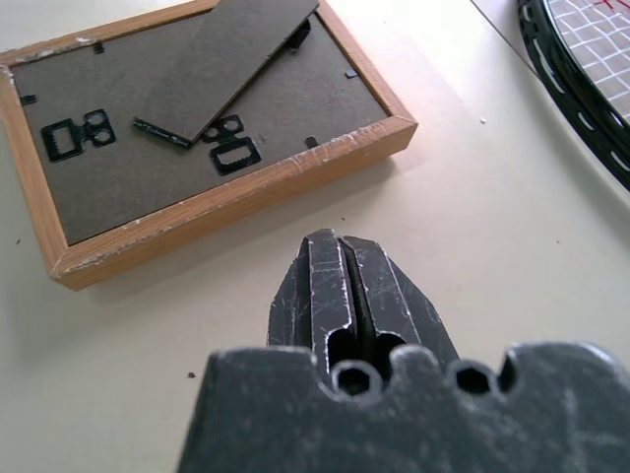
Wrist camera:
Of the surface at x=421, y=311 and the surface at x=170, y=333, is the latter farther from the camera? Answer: Yep
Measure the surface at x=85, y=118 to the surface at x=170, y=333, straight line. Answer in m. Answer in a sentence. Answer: The distance separating the surface at x=85, y=118 and the surface at x=170, y=333 is roughly 0.108 m.
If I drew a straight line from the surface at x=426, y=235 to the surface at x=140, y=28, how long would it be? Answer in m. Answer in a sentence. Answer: The estimated distance from the surface at x=140, y=28 to the surface at x=426, y=235 is 0.188 m.
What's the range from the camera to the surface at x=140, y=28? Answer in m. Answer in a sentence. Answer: The distance between the camera and the surface at x=140, y=28 comes out to 0.206 m.
